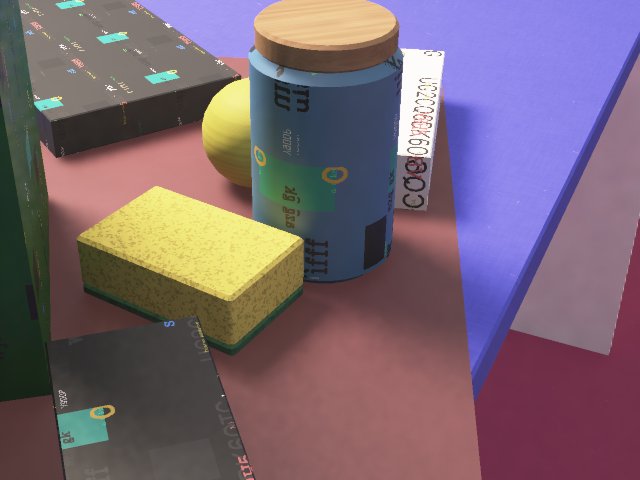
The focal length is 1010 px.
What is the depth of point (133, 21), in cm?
83.8
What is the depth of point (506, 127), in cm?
74.9
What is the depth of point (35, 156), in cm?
57.4
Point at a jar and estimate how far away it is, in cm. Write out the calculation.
Position in the image: (327, 130)
Edge pixels: (251, 142), (397, 142)
Size in pixels = 397 - 251 = 146 px
Physical size ≈ 7.9 cm
Depth = focal length × physical size / size in pixels = 1010 × 7.9 / 146 = 54.7 cm
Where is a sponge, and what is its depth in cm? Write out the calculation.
Position in the image: (193, 266)
Edge pixels: (85, 232), (289, 304)
Size in pixels = √((289 - 85)² + (304 - 232)²) = 216 px
Physical size ≈ 11.7 cm
Depth = focal length × physical size / size in pixels = 1010 × 11.7 / 216 = 54.7 cm
